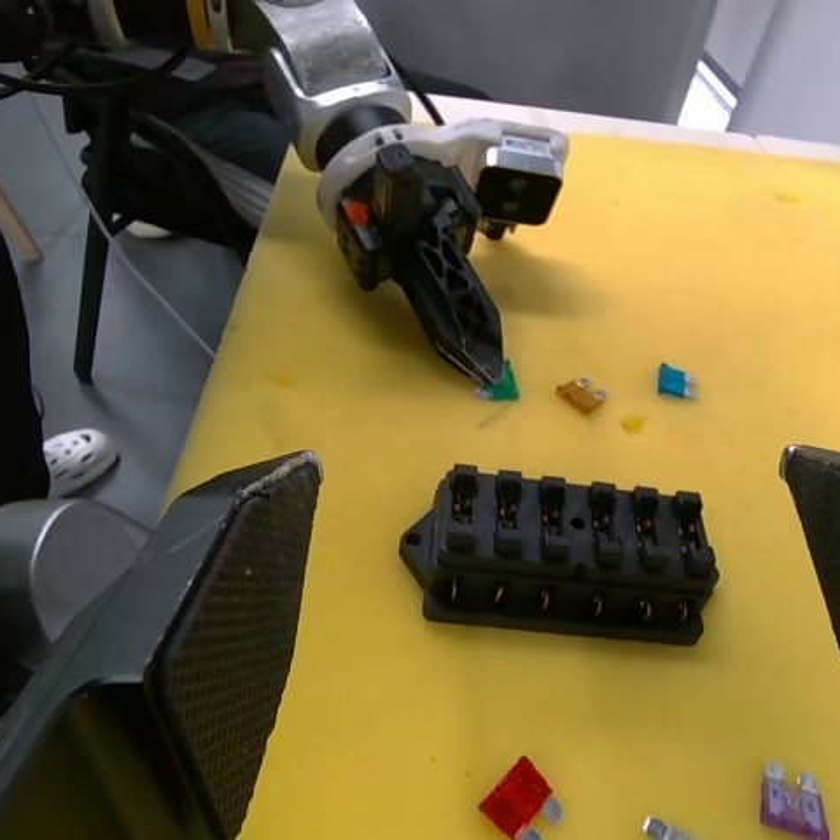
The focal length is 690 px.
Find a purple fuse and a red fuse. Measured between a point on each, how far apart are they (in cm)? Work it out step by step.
Purple fuse: at (791, 805), depth ~ 19.7 cm
Red fuse: at (522, 795), depth ~ 18.9 cm
Gap in the image plane ~ 7.9 cm
Depth gap = 19.7 - 18.9 = 0.8 cm
Distance = sqrt(gap in the image plane**2 + depth gap**2) = sqrt(7.9**2 + 0.8**2) = 7.9 cm
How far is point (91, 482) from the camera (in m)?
1.155
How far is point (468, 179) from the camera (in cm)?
32.9
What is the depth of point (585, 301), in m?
0.366
